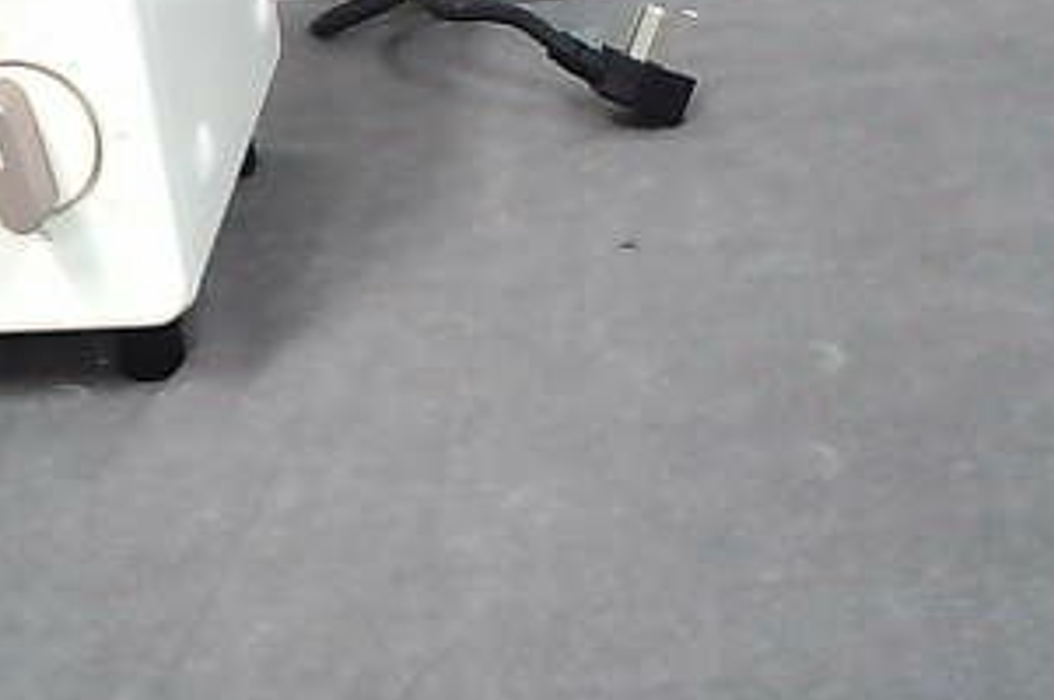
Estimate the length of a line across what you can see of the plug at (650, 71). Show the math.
Physical size ≈ 3.3 cm
Edge pixels: (625, 45), (689, 110)
Size in the image = √((689 − 625)² + (110 − 45)²) = 91 px
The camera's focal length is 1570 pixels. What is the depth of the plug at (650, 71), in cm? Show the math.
Distance = focal length × physical size / size in the image = 1570 × 3.3 / 91 = 56.9 cm
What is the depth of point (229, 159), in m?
0.46
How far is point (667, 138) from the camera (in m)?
0.56
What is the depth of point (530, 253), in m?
0.49
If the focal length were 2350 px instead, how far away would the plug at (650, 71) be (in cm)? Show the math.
Distance = focal length × physical size / size in the image = 2350 × 3.3 / 91 = 85.2 cm
